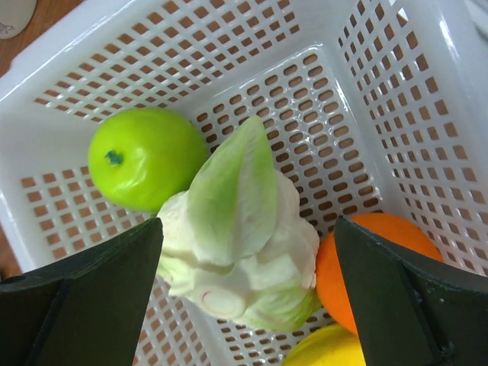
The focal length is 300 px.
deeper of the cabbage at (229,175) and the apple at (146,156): the apple
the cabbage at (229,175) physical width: 97 mm
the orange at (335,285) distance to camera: 178 mm
